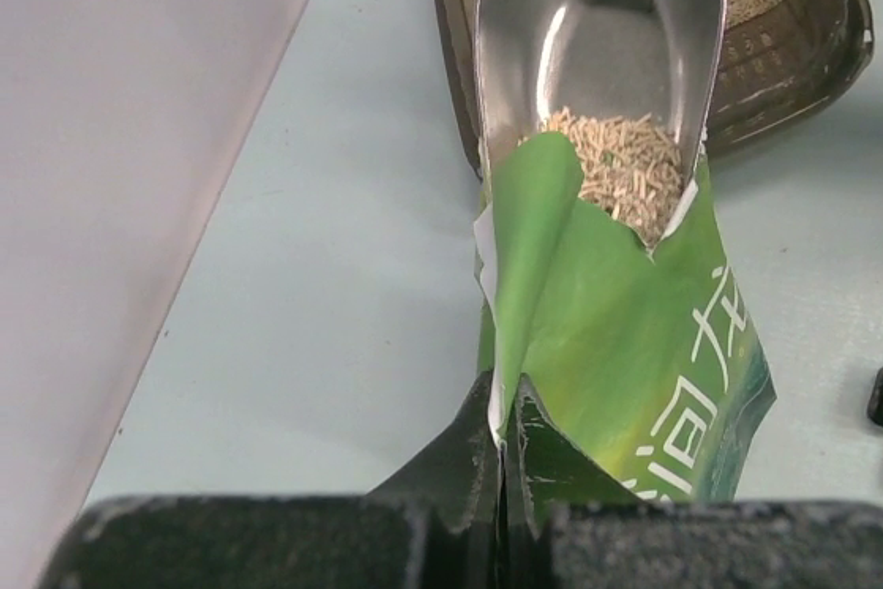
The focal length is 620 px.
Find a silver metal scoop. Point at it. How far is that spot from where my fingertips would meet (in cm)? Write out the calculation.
Where the fingertips would meet: pixel (503, 370), depth ≈ 14.9 cm
Silver metal scoop: pixel (597, 22), depth ≈ 19.7 cm
Forward = object depth − fingertip depth = 19.7 − 14.9 = 4.8 cm
Right of the fingertips ≈ 3.0 cm
Down from the fingertips ≈ -10.5 cm
Distance = √(forward² + right² + down²) = √(4.8² + 3.0² + (-10.5)²) = 11.9 cm
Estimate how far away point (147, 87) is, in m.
0.511
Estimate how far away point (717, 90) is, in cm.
35.9
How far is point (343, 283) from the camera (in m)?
0.503
